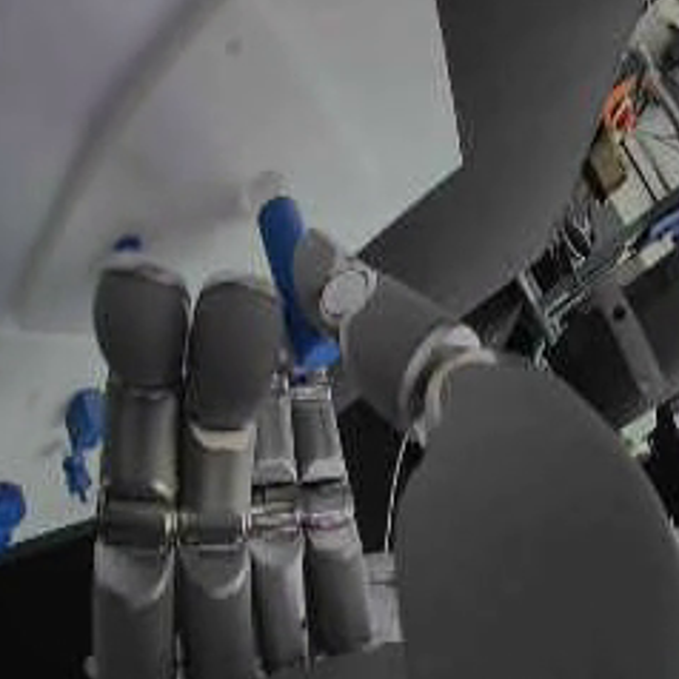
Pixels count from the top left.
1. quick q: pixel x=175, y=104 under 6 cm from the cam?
no
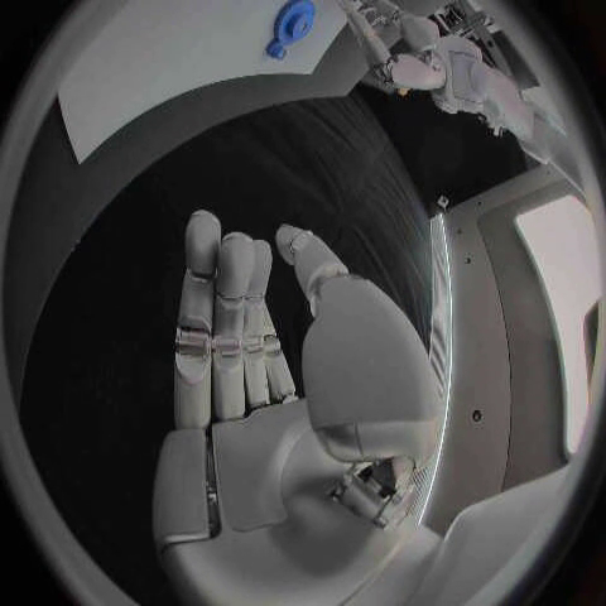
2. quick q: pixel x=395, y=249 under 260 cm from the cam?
yes
